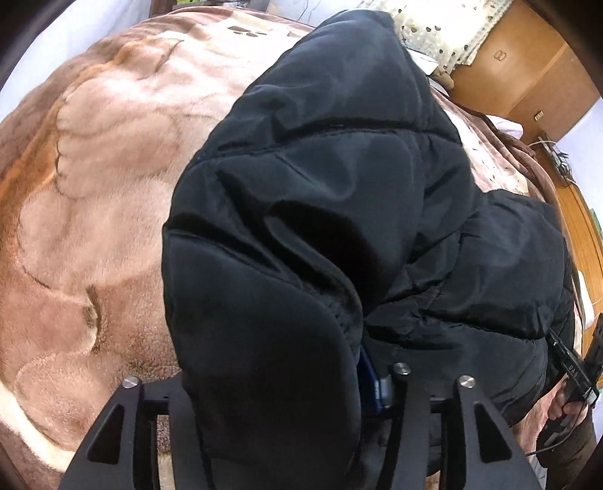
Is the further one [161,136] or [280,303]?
[161,136]

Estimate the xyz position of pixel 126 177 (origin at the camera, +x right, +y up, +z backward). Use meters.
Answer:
(-0.142, 0.071, -0.144)

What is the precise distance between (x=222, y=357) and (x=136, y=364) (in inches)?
4.16

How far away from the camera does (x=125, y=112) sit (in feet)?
0.489

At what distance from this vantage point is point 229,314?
6.0 centimetres

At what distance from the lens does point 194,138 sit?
0.177 m

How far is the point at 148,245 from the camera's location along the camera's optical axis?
0.460 ft

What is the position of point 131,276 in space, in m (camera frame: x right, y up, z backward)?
(-0.114, -0.009, -0.129)

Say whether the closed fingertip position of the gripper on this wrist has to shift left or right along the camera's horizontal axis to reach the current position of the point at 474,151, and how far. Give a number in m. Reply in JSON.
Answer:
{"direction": "right", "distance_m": 0.599}

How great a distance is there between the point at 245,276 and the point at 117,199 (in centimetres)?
16.0

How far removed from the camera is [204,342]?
0.060m

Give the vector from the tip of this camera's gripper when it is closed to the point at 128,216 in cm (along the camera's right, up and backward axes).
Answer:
(-12.8, 7.0, -0.8)

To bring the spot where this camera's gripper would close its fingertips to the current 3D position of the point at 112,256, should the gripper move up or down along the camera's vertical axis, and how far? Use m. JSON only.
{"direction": "up", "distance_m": 0.039}

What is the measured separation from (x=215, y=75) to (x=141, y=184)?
0.219m

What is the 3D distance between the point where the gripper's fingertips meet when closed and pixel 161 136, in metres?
0.198

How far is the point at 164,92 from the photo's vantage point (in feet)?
0.593

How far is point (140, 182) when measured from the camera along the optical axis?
0.148m

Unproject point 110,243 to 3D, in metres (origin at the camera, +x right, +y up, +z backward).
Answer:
(-0.136, 0.014, -0.128)

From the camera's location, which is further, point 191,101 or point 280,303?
point 191,101

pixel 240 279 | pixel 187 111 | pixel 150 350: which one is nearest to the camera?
pixel 240 279

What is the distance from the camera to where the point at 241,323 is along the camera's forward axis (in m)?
0.061

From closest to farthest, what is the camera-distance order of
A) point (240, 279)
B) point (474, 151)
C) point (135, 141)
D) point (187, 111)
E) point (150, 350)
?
point (240, 279), point (150, 350), point (135, 141), point (187, 111), point (474, 151)

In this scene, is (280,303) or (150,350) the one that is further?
(150,350)

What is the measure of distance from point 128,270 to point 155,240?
0.030 meters

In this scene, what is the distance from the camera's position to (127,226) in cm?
13.7

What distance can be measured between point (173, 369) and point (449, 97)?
1.486m
